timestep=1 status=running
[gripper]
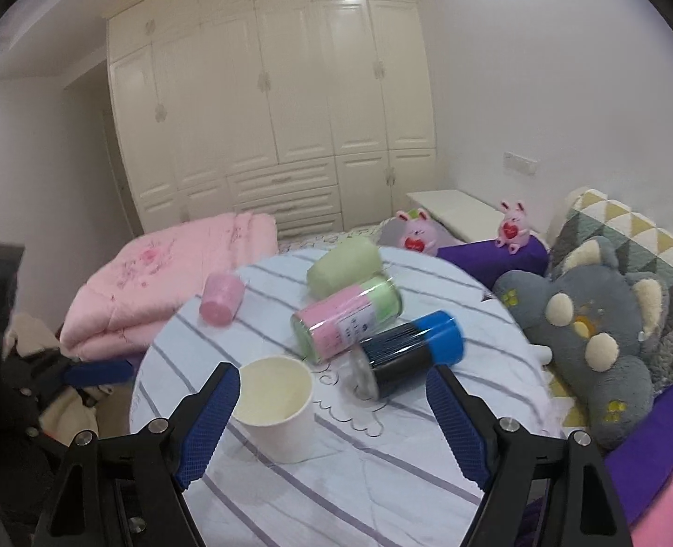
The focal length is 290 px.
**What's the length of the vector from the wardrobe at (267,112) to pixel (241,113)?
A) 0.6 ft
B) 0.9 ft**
A

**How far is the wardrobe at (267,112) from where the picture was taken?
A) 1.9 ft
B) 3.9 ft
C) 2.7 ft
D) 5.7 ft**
D

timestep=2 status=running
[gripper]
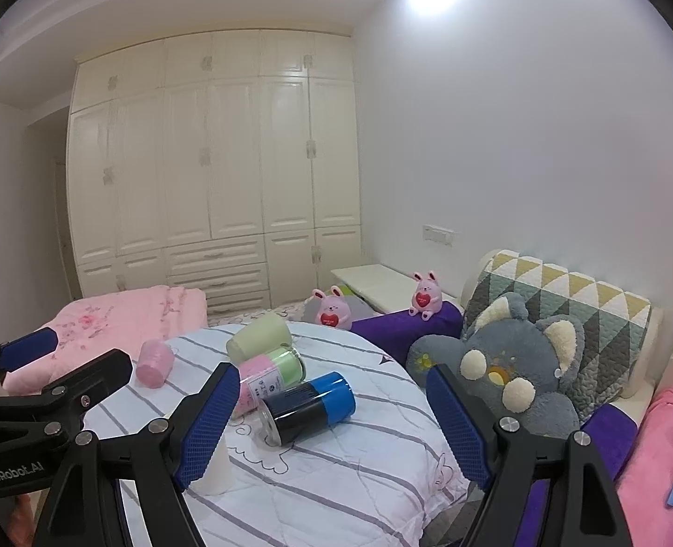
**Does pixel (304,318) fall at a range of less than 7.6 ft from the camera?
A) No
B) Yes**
B

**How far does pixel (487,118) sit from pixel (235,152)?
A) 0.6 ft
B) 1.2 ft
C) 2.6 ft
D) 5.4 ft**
D

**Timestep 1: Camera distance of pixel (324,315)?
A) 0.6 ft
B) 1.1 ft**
B

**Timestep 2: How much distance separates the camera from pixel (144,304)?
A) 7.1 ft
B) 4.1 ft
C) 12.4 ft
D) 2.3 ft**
B

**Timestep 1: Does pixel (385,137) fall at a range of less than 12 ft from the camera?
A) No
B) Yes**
B

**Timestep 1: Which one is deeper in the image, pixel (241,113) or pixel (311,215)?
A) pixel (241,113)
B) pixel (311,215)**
B

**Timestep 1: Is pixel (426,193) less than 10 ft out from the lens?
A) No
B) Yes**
B

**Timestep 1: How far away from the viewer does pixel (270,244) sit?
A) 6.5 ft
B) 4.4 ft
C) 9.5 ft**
B

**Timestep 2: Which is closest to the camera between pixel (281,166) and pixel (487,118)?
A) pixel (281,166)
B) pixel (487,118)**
B

